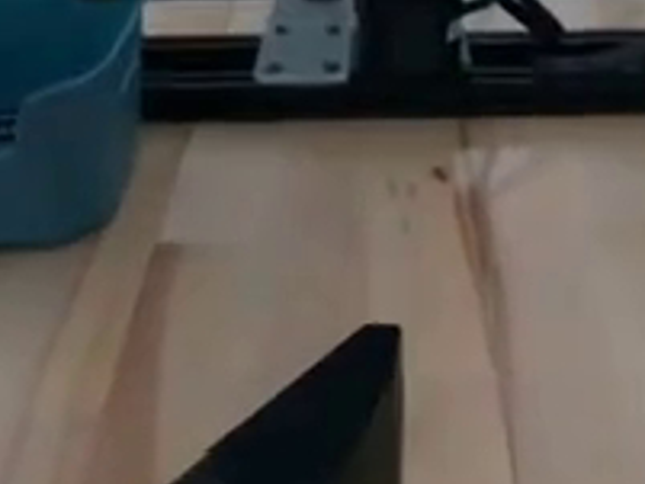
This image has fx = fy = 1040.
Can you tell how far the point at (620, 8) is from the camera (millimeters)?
662
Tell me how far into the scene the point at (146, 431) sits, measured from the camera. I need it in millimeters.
365
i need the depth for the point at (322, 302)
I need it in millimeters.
421
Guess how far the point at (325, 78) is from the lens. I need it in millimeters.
549
